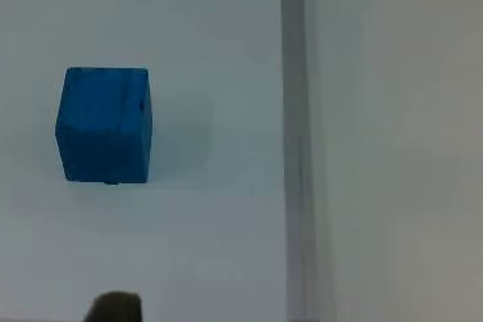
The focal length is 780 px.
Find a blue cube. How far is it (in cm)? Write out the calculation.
Location: (105, 112)
Edges: (103, 68), (103, 182)
Span in pixels = 182 − 68 = 114 px
Real span ≈ 6.8 cm
Distance from the camera = focal length × real span ÷ span in pixels = 780 × 6.8 ÷ 114 = 46.5 cm
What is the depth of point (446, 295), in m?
0.419
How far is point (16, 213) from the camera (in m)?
0.459
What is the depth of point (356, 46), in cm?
54.1
